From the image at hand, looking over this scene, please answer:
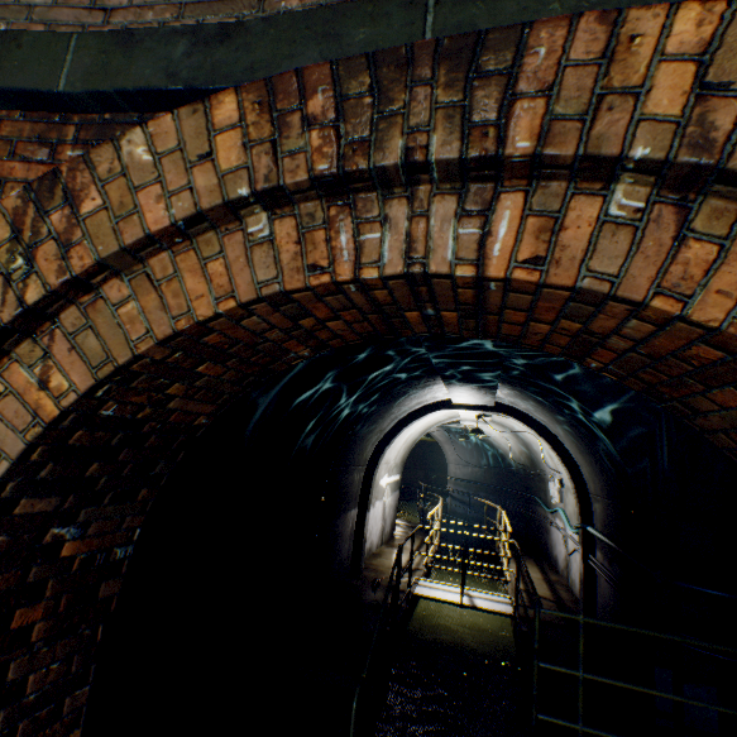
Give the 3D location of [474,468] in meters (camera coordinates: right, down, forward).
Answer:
(4.47, 4.24, 17.21)

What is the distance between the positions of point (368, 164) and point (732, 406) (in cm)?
134

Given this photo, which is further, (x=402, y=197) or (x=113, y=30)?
(x=113, y=30)

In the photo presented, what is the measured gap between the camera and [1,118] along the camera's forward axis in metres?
1.64

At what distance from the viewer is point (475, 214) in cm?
124

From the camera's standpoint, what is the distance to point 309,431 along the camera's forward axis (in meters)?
5.29

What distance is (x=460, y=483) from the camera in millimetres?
17950

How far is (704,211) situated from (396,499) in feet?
42.4

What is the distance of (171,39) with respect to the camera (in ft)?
4.96

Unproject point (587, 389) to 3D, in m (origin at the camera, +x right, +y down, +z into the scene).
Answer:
(2.52, 0.25, 4.75)

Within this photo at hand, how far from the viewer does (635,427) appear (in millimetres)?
4936

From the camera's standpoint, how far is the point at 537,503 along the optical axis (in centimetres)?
1311

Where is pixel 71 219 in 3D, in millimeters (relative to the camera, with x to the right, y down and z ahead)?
(-1027, -514, 1373)

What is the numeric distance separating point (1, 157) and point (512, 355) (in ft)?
13.3

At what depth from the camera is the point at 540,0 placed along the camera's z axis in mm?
1193

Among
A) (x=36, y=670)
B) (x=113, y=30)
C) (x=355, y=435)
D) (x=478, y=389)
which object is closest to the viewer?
(x=113, y=30)

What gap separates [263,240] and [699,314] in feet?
4.21

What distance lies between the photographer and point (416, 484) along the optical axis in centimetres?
2930

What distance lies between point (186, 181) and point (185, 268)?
289 mm

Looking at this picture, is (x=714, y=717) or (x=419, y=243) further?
(x=714, y=717)

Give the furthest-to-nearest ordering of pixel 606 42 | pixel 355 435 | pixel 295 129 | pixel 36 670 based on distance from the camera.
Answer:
pixel 355 435 > pixel 36 670 > pixel 295 129 > pixel 606 42

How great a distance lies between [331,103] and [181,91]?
2.05 ft

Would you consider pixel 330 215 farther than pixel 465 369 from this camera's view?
No
